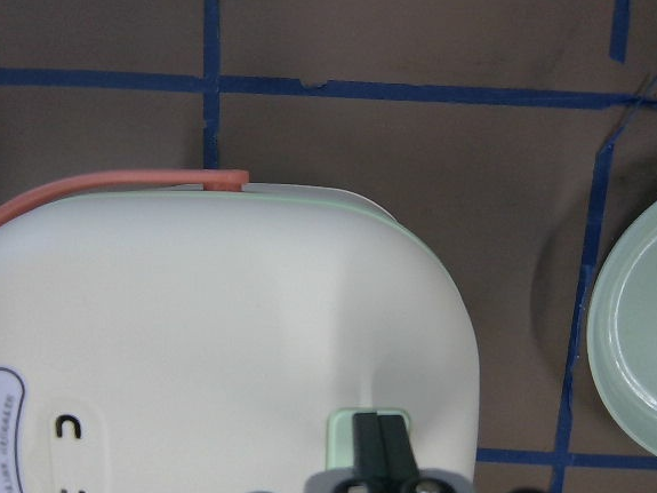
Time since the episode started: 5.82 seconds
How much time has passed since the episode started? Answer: 5.82 seconds have passed since the episode started.
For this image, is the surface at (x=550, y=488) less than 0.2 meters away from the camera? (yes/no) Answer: No.
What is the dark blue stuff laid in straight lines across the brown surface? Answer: Blue tape
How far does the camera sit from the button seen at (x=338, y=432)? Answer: Approximately 0.16 meters.
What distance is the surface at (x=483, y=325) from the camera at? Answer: Approximately 0.35 meters.
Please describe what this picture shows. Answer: A white rounded container-like object with a reddish handle and a pale green latch or button sits on a brown surface marked with blue tape, with part of a pale green round dish at the right and a dark gripper at the bottom.
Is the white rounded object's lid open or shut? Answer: The lid looks shut.
